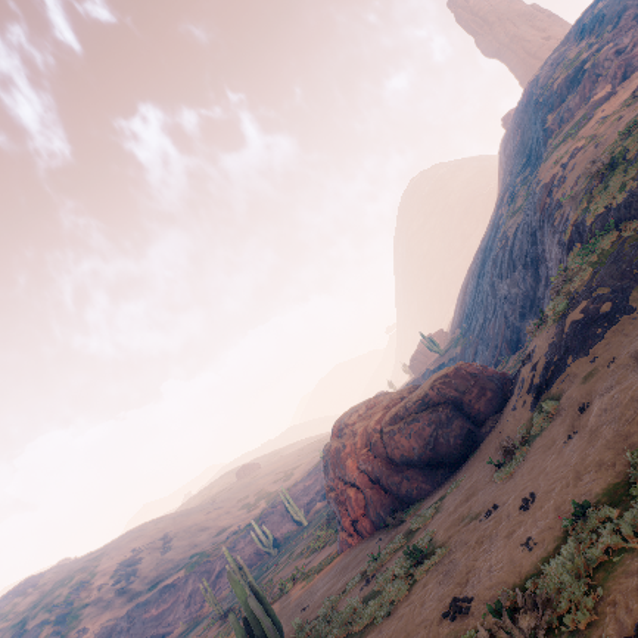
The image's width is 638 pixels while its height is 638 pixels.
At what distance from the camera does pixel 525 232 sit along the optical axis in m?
38.4

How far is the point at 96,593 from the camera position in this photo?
64524mm

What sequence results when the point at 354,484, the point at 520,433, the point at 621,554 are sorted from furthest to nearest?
the point at 354,484, the point at 520,433, the point at 621,554

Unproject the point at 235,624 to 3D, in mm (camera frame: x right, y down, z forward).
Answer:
(-2322, 8275, 14188)

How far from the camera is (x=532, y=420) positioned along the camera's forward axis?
54.1 feet

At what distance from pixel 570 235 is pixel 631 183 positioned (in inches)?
168

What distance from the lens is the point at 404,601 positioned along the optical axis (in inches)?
483

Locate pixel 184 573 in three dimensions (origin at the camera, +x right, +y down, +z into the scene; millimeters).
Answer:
(-15380, 28656, 58116)

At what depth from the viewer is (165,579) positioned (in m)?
59.6

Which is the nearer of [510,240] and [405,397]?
[405,397]

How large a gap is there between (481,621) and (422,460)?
12.2 metres

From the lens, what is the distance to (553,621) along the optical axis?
23.8 feet

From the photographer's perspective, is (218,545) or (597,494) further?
(218,545)

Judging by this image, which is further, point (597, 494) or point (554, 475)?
point (554, 475)

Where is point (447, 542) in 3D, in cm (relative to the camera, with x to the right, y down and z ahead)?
(344, 588, 1354)

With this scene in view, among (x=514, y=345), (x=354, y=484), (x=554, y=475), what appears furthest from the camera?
(x=514, y=345)

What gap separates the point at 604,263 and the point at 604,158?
7.98 m

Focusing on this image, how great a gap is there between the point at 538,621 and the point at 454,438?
13.2 meters

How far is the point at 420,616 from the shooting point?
10.9 metres

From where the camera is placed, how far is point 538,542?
9608 millimetres

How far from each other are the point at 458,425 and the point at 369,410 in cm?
582

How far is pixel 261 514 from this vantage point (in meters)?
63.6

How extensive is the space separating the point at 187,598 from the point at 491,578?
2154 inches
